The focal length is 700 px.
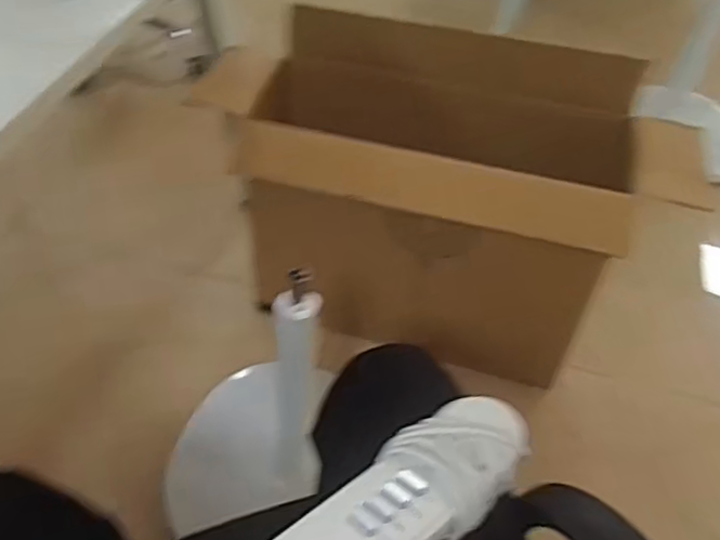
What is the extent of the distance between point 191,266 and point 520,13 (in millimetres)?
1275

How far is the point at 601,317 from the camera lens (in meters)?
1.805

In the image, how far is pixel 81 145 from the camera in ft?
6.662

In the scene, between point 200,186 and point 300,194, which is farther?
point 200,186

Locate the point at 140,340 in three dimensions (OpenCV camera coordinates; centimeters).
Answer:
(-54.8, 17.5, 170.5)

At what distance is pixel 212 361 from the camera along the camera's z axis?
1714 millimetres

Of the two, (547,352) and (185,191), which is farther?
(185,191)

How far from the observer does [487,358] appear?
138.5cm

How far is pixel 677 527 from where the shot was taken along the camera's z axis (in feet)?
5.450

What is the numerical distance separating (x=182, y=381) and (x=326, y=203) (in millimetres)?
746

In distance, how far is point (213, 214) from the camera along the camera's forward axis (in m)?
1.642

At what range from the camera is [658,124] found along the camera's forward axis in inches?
47.12

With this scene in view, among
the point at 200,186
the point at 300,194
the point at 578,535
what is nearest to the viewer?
the point at 578,535

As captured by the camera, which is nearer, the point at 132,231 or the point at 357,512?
the point at 357,512

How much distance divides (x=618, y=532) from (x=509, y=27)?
186.7 cm

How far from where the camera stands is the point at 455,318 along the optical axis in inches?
52.02

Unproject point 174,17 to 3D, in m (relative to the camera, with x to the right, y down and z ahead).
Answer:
(-0.588, -0.802, 2.118)

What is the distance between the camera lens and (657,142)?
1.204 metres

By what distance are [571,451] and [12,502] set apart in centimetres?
116.4

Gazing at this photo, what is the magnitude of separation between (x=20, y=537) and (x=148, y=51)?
174.0cm

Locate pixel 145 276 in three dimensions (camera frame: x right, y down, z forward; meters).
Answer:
(-0.528, 0.016, 1.677)

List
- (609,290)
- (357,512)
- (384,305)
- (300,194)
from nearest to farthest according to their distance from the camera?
(357,512) < (300,194) < (384,305) < (609,290)

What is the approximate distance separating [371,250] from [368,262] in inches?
1.33
